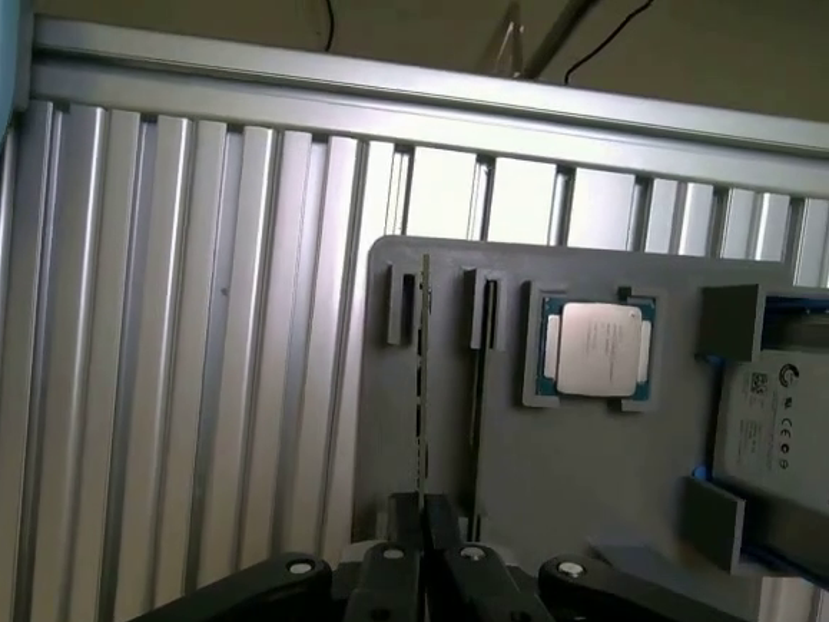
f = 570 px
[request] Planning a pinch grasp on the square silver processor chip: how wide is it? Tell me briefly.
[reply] 38 mm
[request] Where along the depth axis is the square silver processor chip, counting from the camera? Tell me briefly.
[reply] Somewhere near 254 mm.
